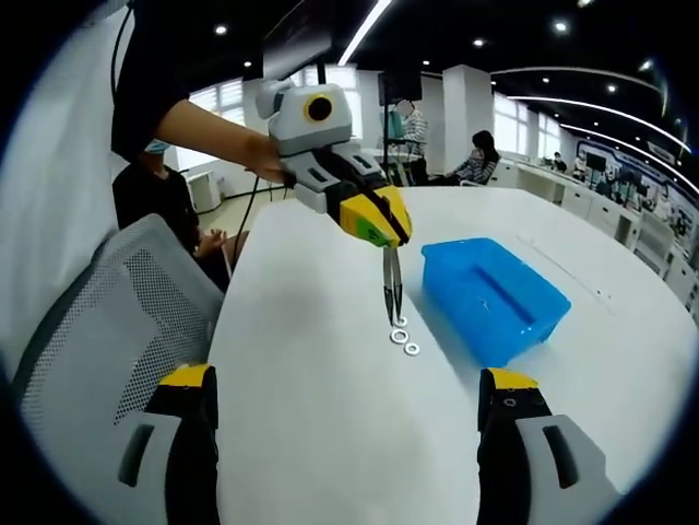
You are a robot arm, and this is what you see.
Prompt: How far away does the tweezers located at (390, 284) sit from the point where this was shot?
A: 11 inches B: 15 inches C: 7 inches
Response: C

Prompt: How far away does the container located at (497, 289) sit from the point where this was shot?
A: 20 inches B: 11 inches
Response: B

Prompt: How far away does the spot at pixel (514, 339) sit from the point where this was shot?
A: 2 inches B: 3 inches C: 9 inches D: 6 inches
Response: D

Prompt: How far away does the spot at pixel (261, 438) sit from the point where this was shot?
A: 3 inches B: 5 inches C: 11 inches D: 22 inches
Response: B

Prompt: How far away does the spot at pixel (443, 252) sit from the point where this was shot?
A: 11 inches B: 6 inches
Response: A

